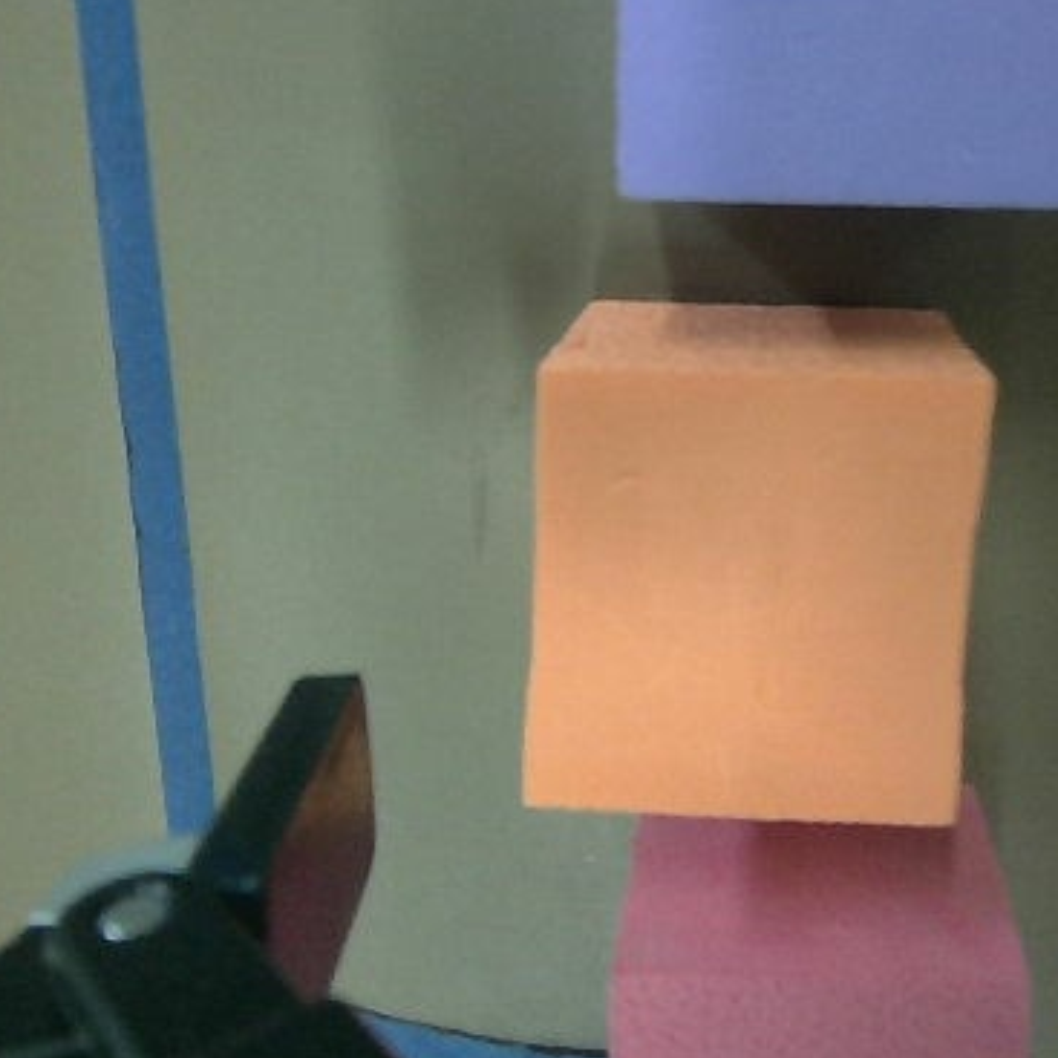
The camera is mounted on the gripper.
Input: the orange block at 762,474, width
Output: I'd say 5.6cm.
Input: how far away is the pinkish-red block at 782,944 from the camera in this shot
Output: The depth is 19.7cm.
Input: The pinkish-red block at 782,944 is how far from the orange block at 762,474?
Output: Around 7.5cm, point to point.
